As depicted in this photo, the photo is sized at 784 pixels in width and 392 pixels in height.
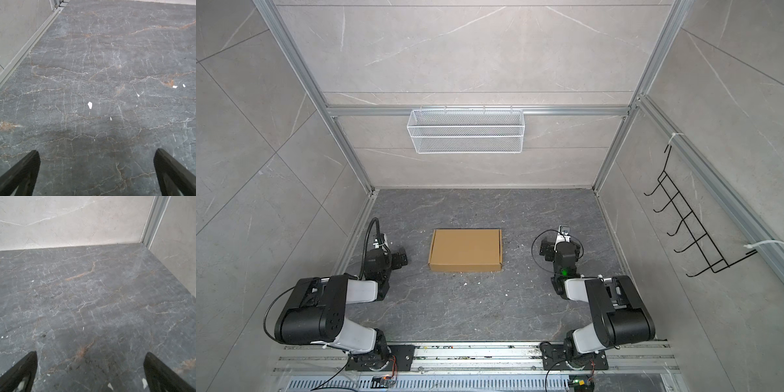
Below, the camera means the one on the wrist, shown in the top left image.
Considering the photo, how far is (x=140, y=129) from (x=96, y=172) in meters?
0.069

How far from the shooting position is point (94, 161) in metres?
0.133

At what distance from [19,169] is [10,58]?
0.282 m

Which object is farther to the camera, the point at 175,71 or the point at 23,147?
the point at 175,71

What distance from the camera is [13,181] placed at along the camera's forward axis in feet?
0.245

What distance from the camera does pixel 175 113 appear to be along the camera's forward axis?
0.157 metres

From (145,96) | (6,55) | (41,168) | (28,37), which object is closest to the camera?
(41,168)

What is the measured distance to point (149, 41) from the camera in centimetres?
22.9

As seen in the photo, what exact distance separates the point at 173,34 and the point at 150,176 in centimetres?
24.9

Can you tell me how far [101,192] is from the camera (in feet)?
0.394

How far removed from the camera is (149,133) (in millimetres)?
146

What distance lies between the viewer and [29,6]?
0.299m

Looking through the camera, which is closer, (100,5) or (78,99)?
(78,99)

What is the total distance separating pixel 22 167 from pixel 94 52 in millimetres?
191

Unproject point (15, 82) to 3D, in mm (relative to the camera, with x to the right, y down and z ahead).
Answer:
(-135, -25, 189)

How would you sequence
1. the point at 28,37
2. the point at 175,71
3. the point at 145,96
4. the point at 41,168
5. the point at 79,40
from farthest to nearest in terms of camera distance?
1. the point at 28,37
2. the point at 79,40
3. the point at 175,71
4. the point at 145,96
5. the point at 41,168

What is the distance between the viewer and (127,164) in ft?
0.430

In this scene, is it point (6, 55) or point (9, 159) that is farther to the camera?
point (6, 55)

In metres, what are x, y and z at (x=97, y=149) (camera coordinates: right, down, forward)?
(-0.001, 0.055, 0.139)

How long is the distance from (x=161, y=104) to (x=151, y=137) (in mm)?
47

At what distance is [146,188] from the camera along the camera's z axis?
12.1 centimetres

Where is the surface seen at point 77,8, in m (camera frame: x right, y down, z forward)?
(-0.055, -0.227, 0.306)

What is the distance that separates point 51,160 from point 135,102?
0.410 feet
